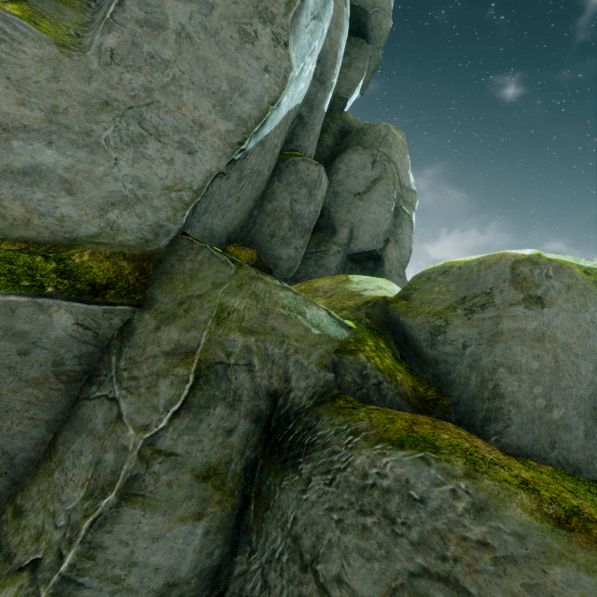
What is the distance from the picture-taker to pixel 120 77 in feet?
14.1

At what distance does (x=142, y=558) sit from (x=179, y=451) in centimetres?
83

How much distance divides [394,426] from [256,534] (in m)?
1.80

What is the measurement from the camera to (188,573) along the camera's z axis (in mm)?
2615

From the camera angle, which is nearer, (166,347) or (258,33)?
(166,347)

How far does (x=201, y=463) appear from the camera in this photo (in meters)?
2.76

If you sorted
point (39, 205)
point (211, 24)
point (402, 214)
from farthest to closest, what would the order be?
point (402, 214) → point (211, 24) → point (39, 205)

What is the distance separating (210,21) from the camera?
15.6 feet

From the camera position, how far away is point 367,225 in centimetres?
991

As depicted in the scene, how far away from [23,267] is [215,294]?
2000 mm

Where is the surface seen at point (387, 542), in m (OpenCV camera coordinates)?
(0.77, 2.11, 2.59)

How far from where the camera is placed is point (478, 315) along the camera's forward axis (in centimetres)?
388

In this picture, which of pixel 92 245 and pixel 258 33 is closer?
pixel 92 245

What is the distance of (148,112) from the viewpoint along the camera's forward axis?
443cm

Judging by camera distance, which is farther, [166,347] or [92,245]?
[92,245]

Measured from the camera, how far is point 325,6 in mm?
6461

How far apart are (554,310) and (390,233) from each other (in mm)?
7288

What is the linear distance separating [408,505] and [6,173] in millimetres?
5701

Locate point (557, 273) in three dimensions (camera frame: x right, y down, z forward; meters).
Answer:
(3.23, -0.31, 3.72)

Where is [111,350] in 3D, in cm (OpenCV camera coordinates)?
(-201, 56, 321)

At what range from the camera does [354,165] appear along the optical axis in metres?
10.8

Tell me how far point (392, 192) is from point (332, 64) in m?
4.18

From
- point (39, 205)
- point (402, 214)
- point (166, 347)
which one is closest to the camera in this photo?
point (166, 347)
